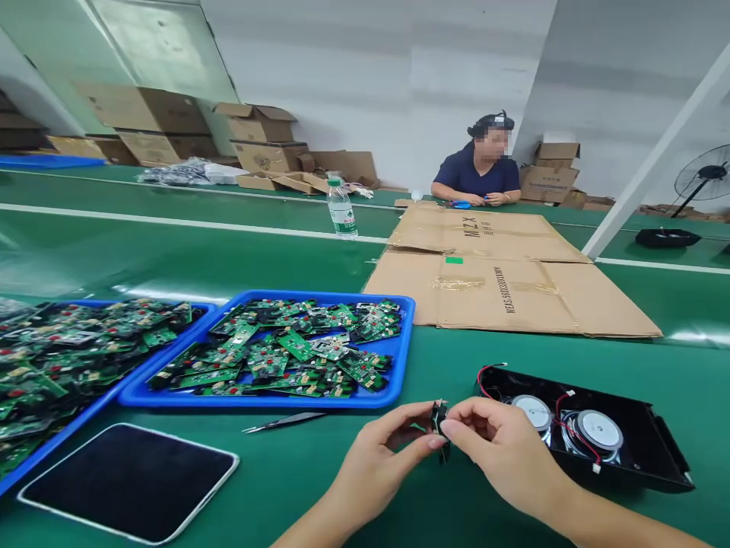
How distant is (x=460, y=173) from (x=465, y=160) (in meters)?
0.091

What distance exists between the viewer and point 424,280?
579 millimetres

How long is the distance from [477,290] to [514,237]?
42.8 cm

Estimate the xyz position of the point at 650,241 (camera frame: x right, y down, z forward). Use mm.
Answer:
(1190, -192, 690)

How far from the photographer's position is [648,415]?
195 millimetres

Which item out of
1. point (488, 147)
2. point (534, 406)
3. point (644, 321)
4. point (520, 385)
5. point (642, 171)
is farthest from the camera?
point (488, 147)

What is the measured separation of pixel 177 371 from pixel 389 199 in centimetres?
113.7

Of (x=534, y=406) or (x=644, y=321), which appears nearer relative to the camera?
(x=534, y=406)

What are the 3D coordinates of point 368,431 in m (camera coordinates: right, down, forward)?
(0.005, 0.182, 0.223)

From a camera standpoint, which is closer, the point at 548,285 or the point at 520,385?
the point at 520,385

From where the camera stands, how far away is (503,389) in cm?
30.2

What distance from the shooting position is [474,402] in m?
0.199

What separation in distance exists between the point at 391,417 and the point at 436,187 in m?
1.354

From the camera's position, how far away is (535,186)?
2.292m

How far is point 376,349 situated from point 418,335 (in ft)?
0.262

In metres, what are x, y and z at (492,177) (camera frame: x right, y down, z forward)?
(0.742, -0.777, 1.288)

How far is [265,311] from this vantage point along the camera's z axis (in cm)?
53.3

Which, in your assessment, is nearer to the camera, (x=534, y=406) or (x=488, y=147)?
(x=534, y=406)

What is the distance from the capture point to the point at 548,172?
207.5cm

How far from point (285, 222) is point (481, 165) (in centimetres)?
127.0

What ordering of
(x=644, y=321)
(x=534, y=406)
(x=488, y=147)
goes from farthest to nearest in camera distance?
1. (x=488, y=147)
2. (x=644, y=321)
3. (x=534, y=406)

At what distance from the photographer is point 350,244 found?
89.2 centimetres

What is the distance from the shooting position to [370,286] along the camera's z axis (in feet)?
1.921
